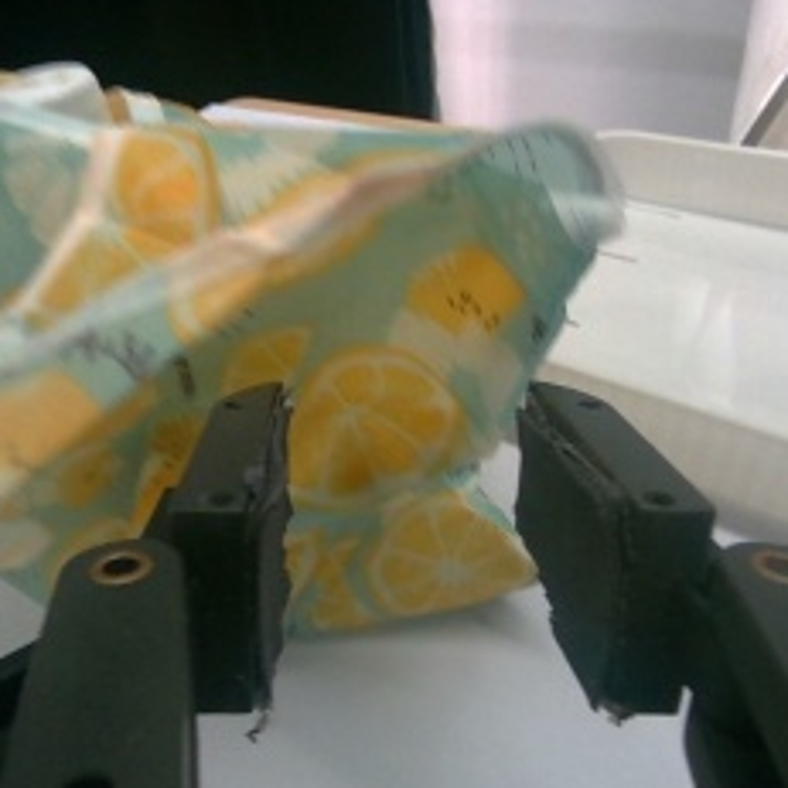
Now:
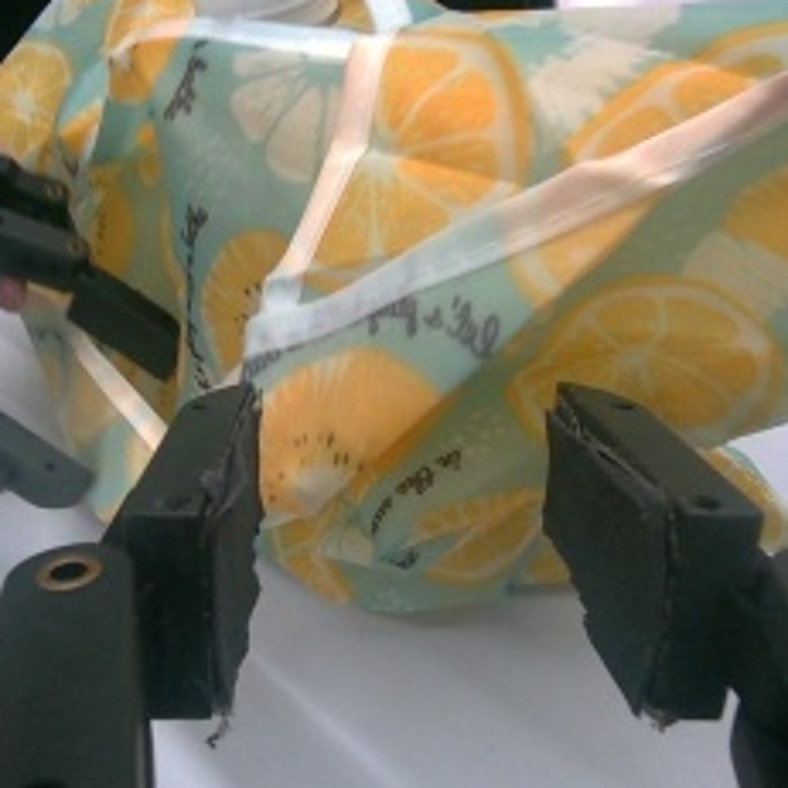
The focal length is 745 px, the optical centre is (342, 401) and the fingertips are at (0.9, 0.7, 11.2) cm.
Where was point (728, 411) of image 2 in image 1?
[420, 458]
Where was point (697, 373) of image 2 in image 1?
[396, 427]
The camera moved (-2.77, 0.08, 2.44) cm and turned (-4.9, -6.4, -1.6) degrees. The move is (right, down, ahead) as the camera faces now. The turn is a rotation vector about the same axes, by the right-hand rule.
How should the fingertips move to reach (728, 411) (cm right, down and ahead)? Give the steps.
Same point in image 1: (420, 458)
Lens distortion: small
With the camera's turn undone = (420, 458) rotated by (4.9, 6.4, 1.6) degrees = (504, 398)
Parallax in x = 504 − 728 = -224 px
Pixels from centre = 504 − 342 = 162 px
Depth = (focal length × move right − pixels from centre × move ahead) / parallax = (745 × (-2.77) − 162 × 2.44) / (-224) = (-2063.65 − 395.28) / (-224) = -2458.93 / (-224) = 11.0 cm
Right of the camera = (x − centre x) × depth / focal length = (728 − 342) × 11.0 / 745 = 5.7 cm
Down from the camera = (y − centre y) × depth / focal length = (411 − 401) × 11.0 / 745 = 0.1 cm
From the fingertips = (right, down, depth) − fingertips = (5.7, 0.1, 11.0) − (0.9, 0.7, 11.2) = (4.8, -0.6, -0.2) cm
Is that point where the fingertips would close? maybe
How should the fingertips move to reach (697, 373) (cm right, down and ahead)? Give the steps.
Same point in image 1: (396, 427)
Lens distortion: small
With the camera's turn undone = (396, 427) rotated by (4.9, 6.4, 1.6) degrees = (481, 366)
Parallax in x = 481 − 697 = -216 px
Pixels from centre = 481 − 342 = 139 px
Depth = (focal length × move right − pixels from centre × move ahead) / parallax = (745 × (-2.77) − 139 × 2.44) / (-216) = (-2063.65 − 339.16) / (-216) = -2402.81 / (-216) = 11.1 cm
Right of the camera = (x − centre x) × depth / focal length = (697 − 342) × 11.1 / 745 = 5.3 cm
Down from the camera = (y − centre y) × depth / focal length = (373 − 401) × 11.1 / 745 = -0.4 cm
From the fingertips = (right, down, depth) − fingertips = (5.3, -0.4, 11.1) − (0.9, 0.7, 11.2) = (4.4, -1.1, -0.1) cm
Is that point where the fingertips would close? maybe
